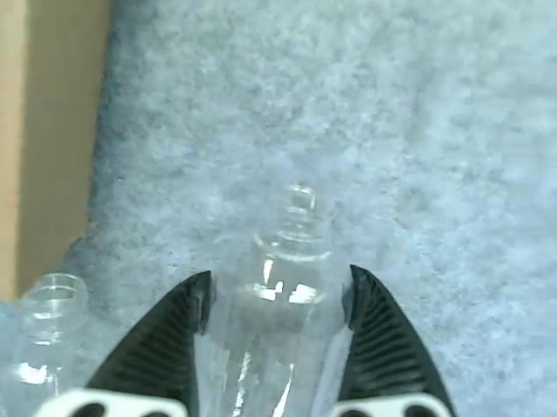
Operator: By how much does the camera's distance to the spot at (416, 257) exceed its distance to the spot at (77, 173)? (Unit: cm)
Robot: About 2.4 centimeters
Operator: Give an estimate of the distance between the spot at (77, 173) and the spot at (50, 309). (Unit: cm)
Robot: About 6.5 centimeters
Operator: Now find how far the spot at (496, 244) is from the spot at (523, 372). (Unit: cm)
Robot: About 6.2 centimeters
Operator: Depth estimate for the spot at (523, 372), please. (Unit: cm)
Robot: About 15.8 centimeters
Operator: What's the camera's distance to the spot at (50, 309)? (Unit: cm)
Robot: About 14.7 centimeters
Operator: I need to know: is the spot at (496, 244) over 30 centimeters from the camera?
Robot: No
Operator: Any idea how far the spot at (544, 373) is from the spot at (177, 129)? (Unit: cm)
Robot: About 17.0 centimeters
